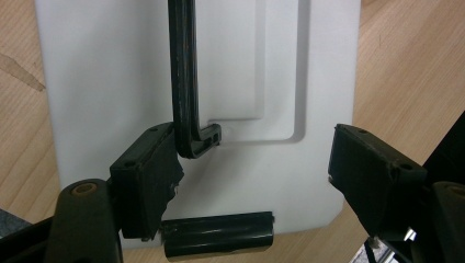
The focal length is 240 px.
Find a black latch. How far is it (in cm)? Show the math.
Pixel: (218, 233)
Opposite edges: (162, 241), (272, 228)
Apparent size = √((272 − 162)² + (241 − 228)²) = 111 px
True size ≈ 6.7 cm
Distance = focal length × true size / apparent size = 240 × 6.7 / 111 = 14.5 cm
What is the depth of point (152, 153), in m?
0.074
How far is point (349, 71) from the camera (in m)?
0.145
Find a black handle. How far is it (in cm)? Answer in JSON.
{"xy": [183, 77], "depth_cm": 8.1}
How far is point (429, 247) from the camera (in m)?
0.062
